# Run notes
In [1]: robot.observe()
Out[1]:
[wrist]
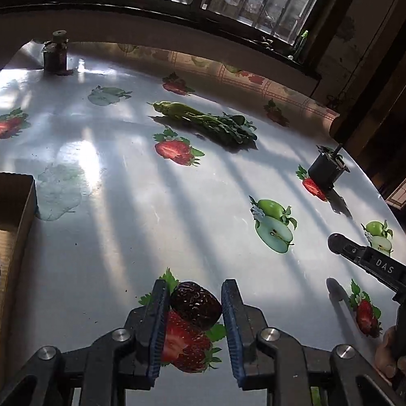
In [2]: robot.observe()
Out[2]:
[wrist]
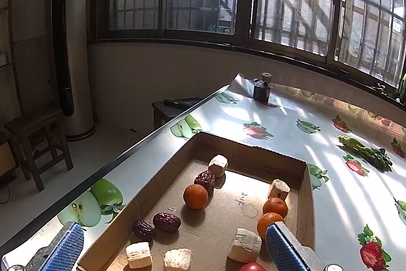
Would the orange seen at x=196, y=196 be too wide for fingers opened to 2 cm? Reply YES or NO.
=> YES
